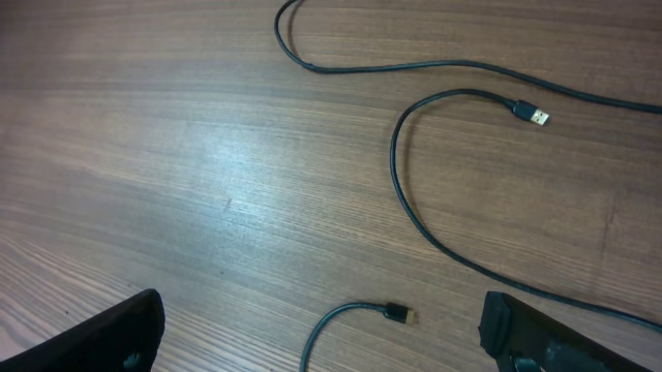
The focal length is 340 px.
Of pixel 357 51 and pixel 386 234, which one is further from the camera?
pixel 357 51

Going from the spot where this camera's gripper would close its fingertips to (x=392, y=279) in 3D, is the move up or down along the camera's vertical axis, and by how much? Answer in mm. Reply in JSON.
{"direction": "down", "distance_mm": 59}

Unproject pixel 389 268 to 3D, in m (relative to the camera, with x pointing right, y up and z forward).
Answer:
(0.062, -0.083, 0.336)

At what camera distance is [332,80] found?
41.2 centimetres

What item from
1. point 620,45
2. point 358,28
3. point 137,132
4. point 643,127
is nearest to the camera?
point 643,127

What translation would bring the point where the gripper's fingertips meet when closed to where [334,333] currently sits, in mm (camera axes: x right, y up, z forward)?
(7, -113, 240)

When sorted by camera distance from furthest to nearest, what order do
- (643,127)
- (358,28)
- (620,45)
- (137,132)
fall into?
(137,132) > (358,28) > (620,45) > (643,127)

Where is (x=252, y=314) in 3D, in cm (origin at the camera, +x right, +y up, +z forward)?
(-8.1, -14.0, 36.2)

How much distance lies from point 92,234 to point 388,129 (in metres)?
0.42

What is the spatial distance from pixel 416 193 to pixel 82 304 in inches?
17.40

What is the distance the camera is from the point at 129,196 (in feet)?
1.49

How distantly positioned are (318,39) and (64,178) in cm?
42.7

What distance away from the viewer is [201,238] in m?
0.41

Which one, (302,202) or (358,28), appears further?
(358,28)

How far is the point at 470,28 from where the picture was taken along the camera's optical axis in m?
0.38

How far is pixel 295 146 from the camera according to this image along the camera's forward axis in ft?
1.32

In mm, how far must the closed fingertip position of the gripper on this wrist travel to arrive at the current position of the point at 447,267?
258

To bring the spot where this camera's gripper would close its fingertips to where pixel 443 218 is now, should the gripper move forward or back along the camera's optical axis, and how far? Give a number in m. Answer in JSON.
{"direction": "forward", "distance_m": 0.239}

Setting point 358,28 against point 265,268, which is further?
point 358,28

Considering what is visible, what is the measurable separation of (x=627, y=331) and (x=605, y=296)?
2.9cm

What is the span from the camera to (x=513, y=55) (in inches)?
14.05

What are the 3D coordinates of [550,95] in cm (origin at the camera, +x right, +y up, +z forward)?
(22.6, 9.1, 33.6)

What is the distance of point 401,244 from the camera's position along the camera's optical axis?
0.34 metres

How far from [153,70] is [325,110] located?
29.2 centimetres

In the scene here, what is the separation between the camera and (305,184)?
0.39 m

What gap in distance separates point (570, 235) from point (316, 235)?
241mm

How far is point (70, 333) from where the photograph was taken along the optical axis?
0.07 meters
